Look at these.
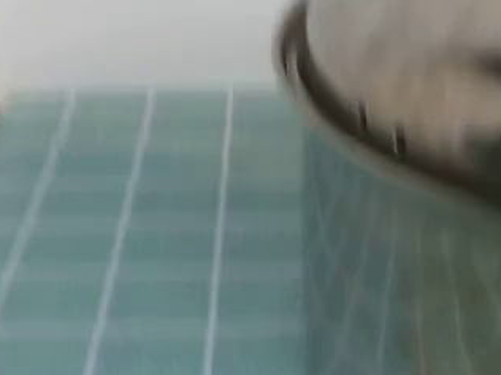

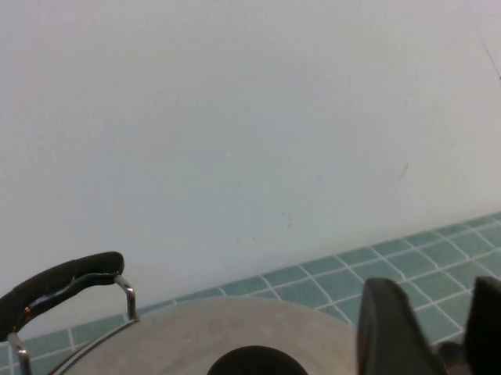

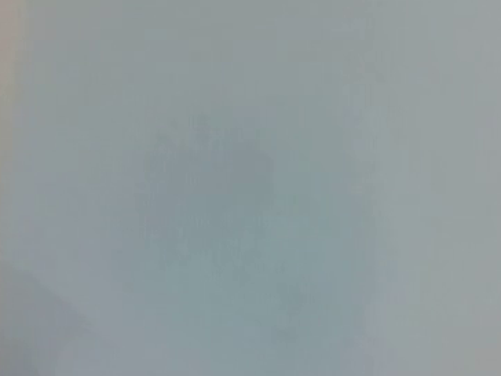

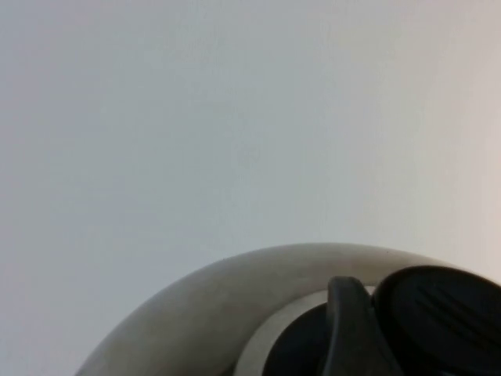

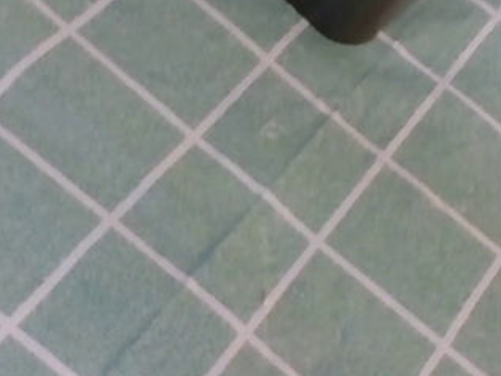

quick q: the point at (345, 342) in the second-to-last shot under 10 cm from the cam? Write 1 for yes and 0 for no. 1
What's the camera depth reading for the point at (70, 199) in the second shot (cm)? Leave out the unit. 41.9
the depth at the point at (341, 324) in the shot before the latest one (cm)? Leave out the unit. 8.8
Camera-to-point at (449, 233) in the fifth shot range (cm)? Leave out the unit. 30.6
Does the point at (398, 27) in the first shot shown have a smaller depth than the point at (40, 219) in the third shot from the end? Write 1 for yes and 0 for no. 1
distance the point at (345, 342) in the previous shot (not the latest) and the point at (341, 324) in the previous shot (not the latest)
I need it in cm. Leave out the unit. 0.7
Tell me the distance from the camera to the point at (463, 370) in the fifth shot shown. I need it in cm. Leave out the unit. 28.5
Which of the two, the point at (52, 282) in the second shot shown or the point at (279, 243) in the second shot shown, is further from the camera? point at (279, 243) in the second shot shown
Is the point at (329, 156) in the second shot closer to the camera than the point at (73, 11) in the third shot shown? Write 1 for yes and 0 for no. 1
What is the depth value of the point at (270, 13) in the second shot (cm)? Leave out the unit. 41.1
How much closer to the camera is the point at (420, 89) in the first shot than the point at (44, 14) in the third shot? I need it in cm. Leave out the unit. 82.0
